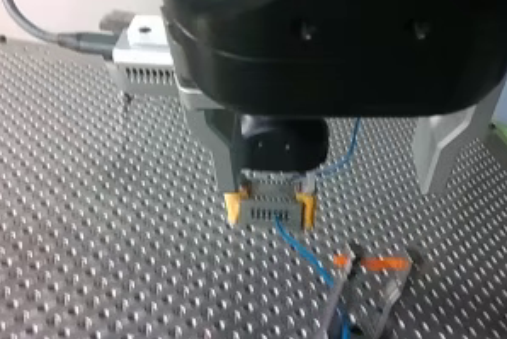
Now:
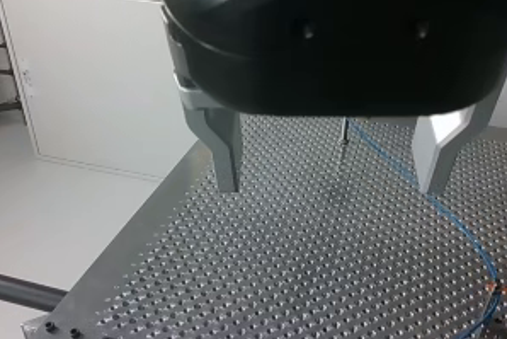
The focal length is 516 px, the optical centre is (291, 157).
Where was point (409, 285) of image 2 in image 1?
[207, 288]
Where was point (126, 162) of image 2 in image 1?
out of view
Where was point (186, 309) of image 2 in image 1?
out of view
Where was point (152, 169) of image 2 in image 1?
out of view
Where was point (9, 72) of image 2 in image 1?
out of view
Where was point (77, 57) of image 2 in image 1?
out of view
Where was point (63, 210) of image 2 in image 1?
out of view
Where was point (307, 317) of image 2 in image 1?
out of view
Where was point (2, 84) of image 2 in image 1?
out of view
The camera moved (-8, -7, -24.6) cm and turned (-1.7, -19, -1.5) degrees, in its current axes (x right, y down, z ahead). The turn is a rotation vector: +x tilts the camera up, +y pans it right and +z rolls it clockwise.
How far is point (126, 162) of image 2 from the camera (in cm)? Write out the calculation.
Match in image 1: out of view, so can't triangulate
Depth by eye: about 195.0 cm
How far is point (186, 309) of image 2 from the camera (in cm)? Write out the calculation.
Match in image 1: out of view, so can't triangulate
Depth by eye: about 59.8 cm
